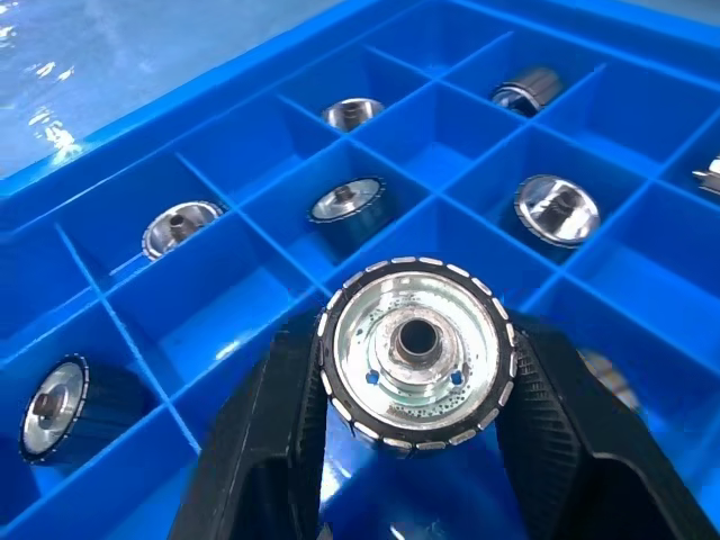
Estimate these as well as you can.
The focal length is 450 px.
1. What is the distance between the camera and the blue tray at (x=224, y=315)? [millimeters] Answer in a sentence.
The distance from the camera to the blue tray at (x=224, y=315) is 172 millimeters.
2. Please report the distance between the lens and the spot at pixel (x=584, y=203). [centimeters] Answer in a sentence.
Seen from the camera, the spot at pixel (x=584, y=203) lies at a depth of 15.6 centimeters.
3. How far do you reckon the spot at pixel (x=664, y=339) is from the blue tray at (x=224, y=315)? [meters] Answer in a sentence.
Measured point to point, the spot at pixel (x=664, y=339) and the blue tray at (x=224, y=315) are 0.143 meters apart.
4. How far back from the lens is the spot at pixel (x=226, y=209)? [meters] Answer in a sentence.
The spot at pixel (x=226, y=209) sits 0.170 meters from the camera.
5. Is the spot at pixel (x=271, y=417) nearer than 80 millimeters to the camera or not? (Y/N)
Y
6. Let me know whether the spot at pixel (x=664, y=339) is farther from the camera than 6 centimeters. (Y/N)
Y
